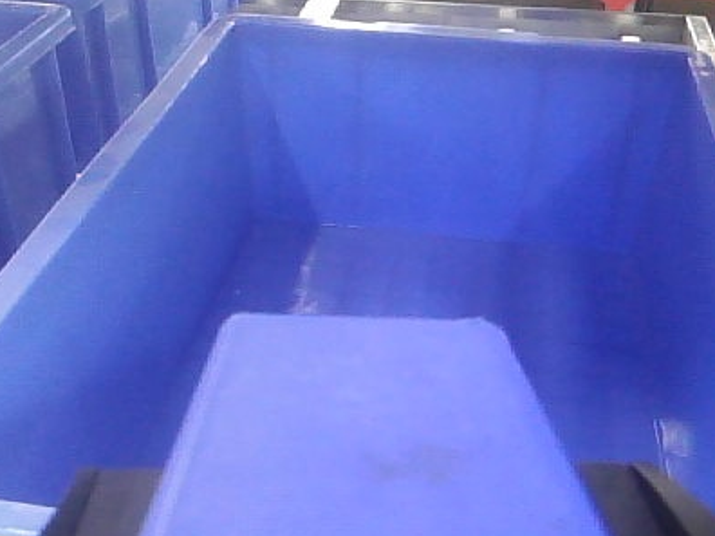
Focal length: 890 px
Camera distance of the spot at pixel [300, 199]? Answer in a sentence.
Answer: It's about 28.6 inches away.
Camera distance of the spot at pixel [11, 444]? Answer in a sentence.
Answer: It's about 15.1 inches away.
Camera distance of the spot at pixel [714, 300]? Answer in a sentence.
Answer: It's about 18.5 inches away.
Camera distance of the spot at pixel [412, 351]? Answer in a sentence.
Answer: It's about 4.1 inches away.
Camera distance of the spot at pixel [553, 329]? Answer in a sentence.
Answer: It's about 24.6 inches away.
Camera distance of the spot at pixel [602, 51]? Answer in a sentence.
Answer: It's about 24.8 inches away.
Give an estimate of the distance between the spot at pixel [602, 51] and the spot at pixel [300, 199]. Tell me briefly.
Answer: Around 10.1 inches, point to point.
